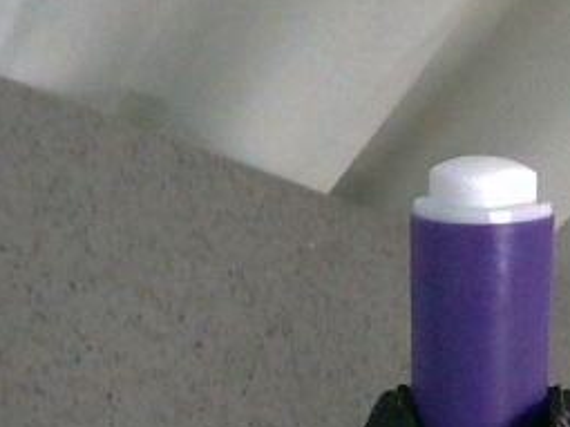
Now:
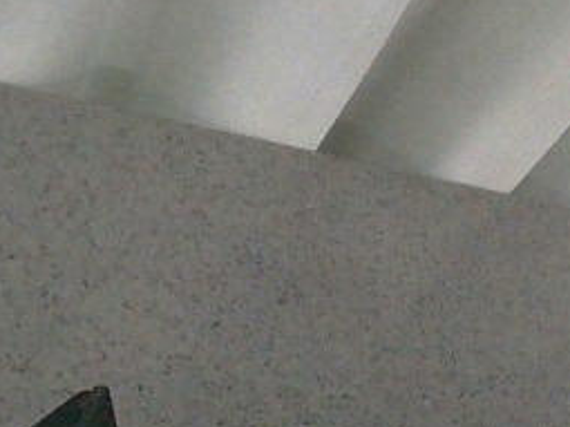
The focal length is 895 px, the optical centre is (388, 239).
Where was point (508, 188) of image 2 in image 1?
hidden
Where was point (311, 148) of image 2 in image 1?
[323, 190]
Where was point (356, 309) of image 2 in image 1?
[345, 352]
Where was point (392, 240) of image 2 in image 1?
[392, 290]
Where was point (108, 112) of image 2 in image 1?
[125, 128]
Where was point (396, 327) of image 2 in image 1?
[384, 376]
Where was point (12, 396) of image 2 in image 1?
out of view
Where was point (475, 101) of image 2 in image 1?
hidden
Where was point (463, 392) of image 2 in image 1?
out of view
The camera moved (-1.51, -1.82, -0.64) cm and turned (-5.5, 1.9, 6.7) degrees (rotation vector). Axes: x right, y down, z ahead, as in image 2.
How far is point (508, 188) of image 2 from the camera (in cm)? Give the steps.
In image 1: hidden, so can't triangulate
Estimated depth ≈ 58.3 cm
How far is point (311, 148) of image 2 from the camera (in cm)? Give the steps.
In image 1: (323, 190)
Lens distortion: small
Without the rotation = (323, 190) rotated by (5.5, -1.9, -6.7) degrees = (282, 113)
Parallax in y = 113 - 148 = -35 px
Pixels from centre = 113 - 239 = -126 px
Depth = (focal length * move down - pixels from centre * move ahead) / parallax = (895 * (-1.82) - (-126) * (-0.64)) / (-35) = (-1628.9 - 80.64) / (-35) = -1709.54 / (-35) = 48.8 cm
